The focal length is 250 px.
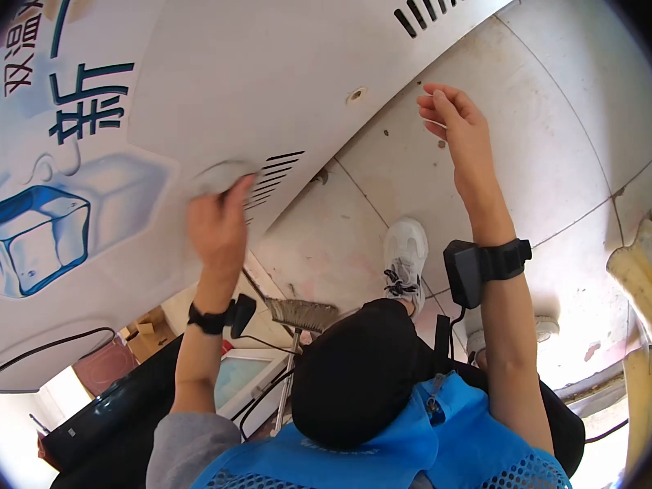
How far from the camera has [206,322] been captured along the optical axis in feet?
1.01

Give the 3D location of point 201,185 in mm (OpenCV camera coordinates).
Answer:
(-128, -62, 231)

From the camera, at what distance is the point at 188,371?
0.29 meters

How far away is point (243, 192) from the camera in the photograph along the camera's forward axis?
0.886 ft

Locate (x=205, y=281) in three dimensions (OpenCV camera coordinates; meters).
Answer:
(-0.157, 0.048, 0.300)

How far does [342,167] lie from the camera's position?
22.15 inches

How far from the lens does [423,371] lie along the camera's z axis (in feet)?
1.23

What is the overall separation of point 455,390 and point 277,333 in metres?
0.93

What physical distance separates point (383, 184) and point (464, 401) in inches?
17.20

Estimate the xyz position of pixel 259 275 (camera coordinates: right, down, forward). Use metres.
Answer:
(-0.247, 0.117, 0.912)

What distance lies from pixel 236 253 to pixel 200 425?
0.20m

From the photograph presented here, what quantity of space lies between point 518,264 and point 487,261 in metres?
0.04

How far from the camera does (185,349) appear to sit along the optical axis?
0.980 ft

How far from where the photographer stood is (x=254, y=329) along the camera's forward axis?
1.09 metres

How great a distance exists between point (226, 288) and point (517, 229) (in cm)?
51.4

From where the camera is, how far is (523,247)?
0.20 meters

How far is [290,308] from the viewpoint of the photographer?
0.85 meters
